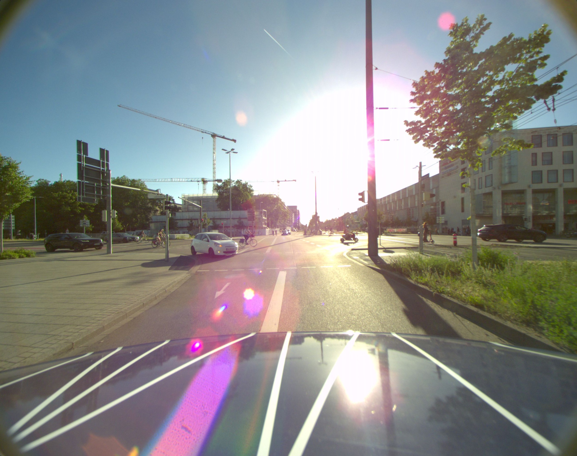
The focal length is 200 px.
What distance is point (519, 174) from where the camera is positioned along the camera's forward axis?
4036cm

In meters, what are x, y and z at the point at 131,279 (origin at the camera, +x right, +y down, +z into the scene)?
(-5.67, 1.76, 7.27)

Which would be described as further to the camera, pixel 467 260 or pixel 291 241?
pixel 291 241

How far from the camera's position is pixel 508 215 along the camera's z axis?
1796 inches

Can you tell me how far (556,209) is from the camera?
39.5 meters

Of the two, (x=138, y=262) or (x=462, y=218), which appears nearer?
(x=138, y=262)

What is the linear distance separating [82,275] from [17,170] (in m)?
12.2

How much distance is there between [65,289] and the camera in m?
5.95

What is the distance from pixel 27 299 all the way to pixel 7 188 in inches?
531

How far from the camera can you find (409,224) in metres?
68.9

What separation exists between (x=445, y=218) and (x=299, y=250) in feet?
180

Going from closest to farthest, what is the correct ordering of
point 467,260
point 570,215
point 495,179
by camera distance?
point 467,260, point 495,179, point 570,215

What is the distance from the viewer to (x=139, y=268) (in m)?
9.45

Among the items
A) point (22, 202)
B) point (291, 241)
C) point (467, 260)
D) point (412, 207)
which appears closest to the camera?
point (467, 260)

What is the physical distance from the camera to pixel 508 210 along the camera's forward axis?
43759 mm

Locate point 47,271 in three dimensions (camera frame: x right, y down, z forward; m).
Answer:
(-10.40, 1.79, 8.72)

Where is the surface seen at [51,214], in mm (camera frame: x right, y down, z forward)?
(-70990, -4625, 60421)

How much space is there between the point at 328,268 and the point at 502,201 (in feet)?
189

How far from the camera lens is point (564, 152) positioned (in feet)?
129

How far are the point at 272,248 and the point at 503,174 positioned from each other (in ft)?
170

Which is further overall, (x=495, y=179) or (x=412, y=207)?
(x=412, y=207)

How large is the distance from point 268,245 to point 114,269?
1232 centimetres

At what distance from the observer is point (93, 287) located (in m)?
6.17
